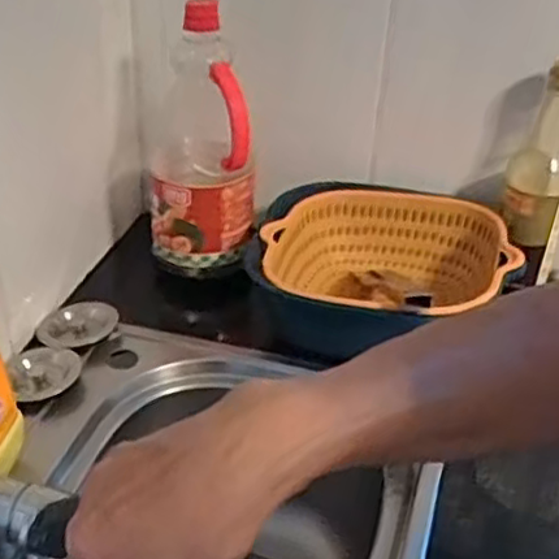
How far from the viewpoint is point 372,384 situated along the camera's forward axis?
34.7 cm

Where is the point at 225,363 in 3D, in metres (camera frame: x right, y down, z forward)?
(-0.055, 0.085, 0.816)

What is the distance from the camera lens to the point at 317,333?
92.8 centimetres

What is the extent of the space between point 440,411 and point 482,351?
0.112 ft

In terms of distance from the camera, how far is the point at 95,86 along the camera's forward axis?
1.034 m

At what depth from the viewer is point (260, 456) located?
320 mm

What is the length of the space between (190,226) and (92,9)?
11.14 inches

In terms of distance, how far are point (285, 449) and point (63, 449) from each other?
1.508 feet

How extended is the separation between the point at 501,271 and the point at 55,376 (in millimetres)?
443

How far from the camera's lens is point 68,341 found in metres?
0.832

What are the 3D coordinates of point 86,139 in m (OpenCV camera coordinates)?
(-0.262, -0.188, 1.105)

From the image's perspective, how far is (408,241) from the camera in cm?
94.6

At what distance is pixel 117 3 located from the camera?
94.4 cm

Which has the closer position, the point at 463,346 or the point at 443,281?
the point at 463,346

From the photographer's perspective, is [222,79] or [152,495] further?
[222,79]

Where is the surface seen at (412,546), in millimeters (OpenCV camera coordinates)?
(101, 201, 604)

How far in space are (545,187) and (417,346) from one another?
1.839ft

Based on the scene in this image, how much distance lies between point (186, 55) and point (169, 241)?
0.192 metres

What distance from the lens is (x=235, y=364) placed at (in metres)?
0.818

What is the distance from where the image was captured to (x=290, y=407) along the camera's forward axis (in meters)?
0.333

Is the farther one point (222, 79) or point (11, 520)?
point (222, 79)

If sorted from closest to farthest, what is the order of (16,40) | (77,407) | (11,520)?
(11,520) < (77,407) < (16,40)

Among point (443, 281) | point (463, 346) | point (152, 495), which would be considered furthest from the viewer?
point (443, 281)
